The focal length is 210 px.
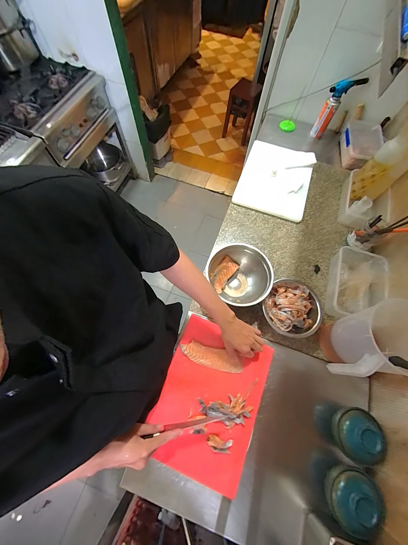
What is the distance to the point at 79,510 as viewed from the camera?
3.835 ft

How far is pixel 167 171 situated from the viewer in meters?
2.243

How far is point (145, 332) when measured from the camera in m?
0.420

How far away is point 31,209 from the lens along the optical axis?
20.5 cm

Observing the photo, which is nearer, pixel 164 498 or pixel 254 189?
pixel 164 498

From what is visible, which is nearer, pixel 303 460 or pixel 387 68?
pixel 303 460

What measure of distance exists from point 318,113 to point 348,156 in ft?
0.966

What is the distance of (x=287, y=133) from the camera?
1170mm

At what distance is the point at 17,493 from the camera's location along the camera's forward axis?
22.1 cm

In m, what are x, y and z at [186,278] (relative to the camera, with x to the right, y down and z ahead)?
(-0.044, 0.015, 0.522)

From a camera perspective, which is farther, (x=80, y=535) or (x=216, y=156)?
(x=216, y=156)

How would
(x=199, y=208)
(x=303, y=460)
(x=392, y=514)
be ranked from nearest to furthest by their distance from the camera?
(x=392, y=514)
(x=303, y=460)
(x=199, y=208)

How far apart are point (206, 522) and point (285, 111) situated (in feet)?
5.539

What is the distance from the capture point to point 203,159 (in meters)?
2.384

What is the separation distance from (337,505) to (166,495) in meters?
0.413

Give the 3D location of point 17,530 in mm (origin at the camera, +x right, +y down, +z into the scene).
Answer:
(-1056, 1452, 1169)

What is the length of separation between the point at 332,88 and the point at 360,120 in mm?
237

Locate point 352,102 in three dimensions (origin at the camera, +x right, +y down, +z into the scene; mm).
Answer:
(717, -819, 1002)

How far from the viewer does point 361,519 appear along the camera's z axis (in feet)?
1.493

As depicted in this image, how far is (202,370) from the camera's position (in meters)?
0.622

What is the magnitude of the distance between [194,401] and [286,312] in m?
0.381

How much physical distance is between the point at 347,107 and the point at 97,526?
2.527 meters

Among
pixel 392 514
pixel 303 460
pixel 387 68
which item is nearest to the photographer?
pixel 392 514
